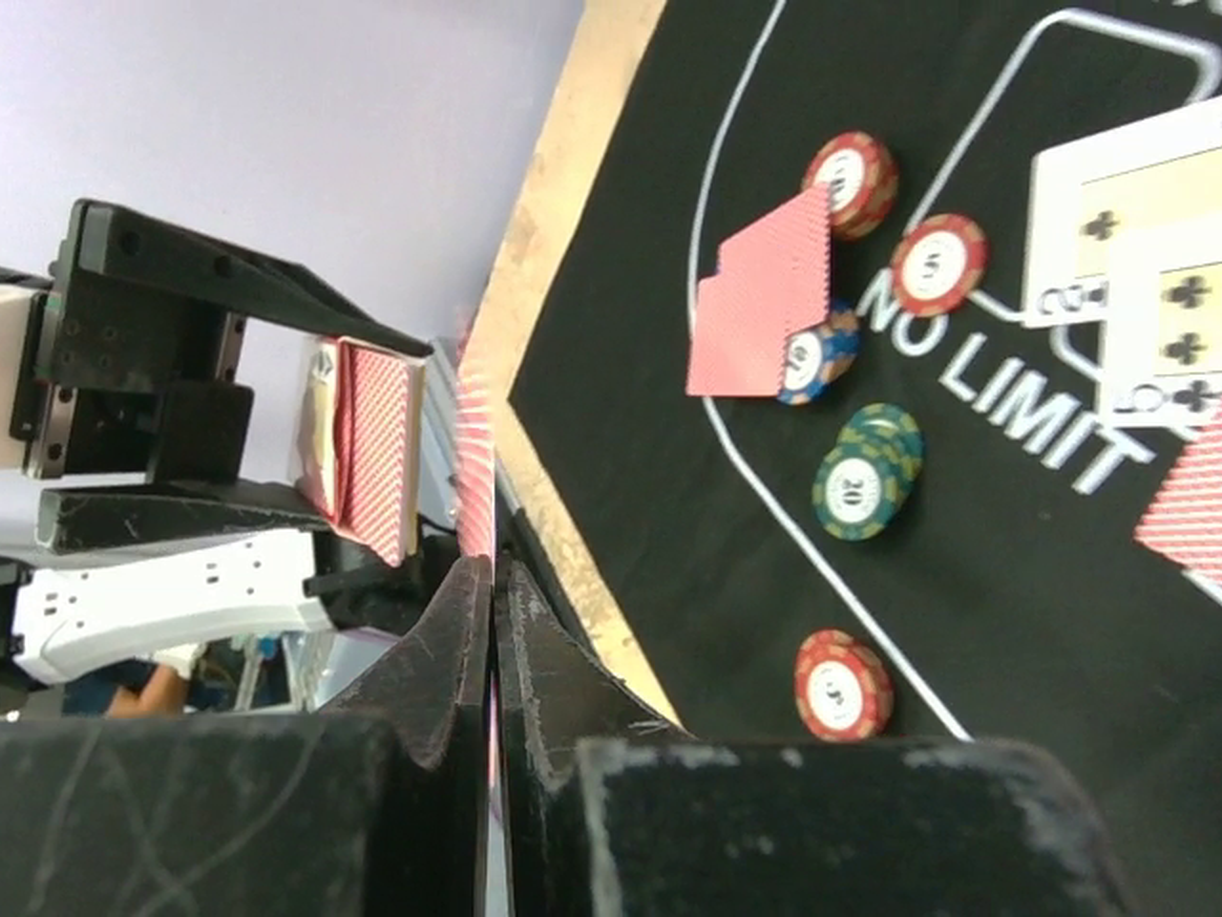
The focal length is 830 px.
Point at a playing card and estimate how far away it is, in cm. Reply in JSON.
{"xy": [1198, 266], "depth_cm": 24.5}
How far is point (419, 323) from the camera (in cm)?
81.4
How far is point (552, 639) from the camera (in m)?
0.101
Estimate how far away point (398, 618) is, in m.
0.540
